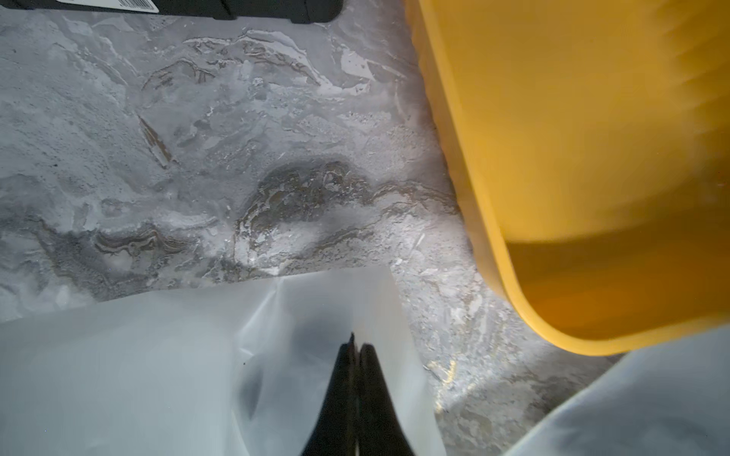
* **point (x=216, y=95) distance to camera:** 22 centimeters
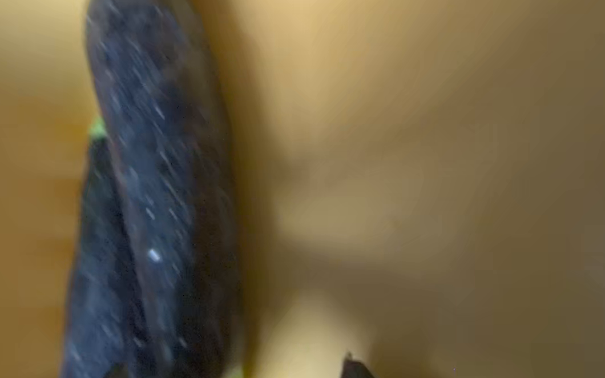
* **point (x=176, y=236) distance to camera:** 10 centimeters
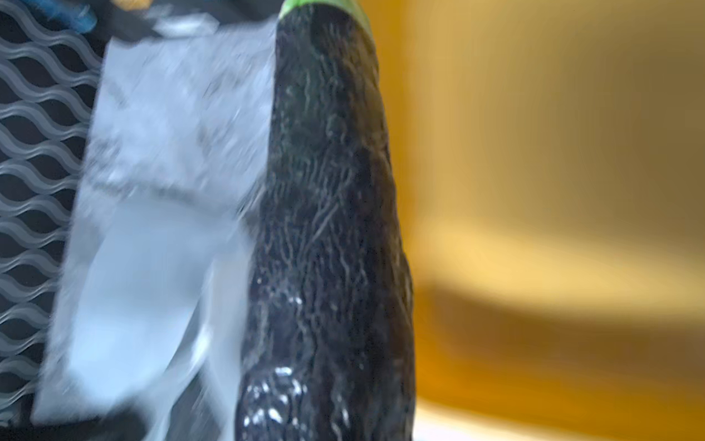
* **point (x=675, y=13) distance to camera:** 21 centimeters
